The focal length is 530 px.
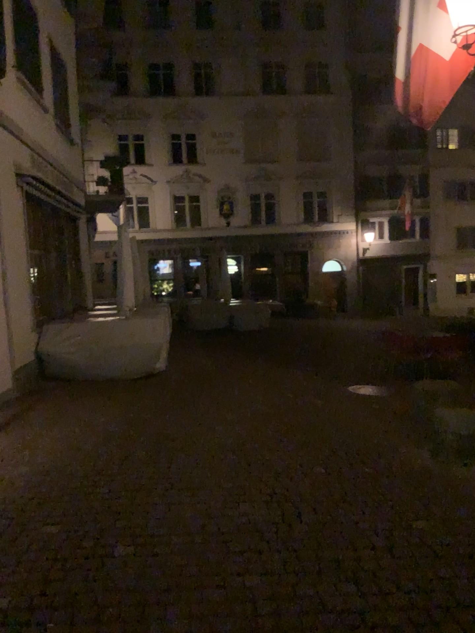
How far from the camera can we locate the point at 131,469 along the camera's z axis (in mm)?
4141

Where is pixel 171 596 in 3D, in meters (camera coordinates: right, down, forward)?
(-0.31, 1.35, 2.50)

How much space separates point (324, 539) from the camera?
3037mm

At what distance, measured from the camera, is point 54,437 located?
497cm

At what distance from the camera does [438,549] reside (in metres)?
2.89

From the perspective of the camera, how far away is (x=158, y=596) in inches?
98.5

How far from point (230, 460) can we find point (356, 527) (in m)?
1.42

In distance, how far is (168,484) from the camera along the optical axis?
151 inches

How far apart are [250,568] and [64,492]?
163 centimetres

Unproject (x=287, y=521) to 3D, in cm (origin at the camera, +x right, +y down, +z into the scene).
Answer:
(31, 131, 326)

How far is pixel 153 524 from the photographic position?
323cm

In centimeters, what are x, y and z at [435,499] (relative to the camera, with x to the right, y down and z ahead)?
(134, 128, 356)

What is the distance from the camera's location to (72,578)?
8.77 ft

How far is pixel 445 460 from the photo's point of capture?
4.24m
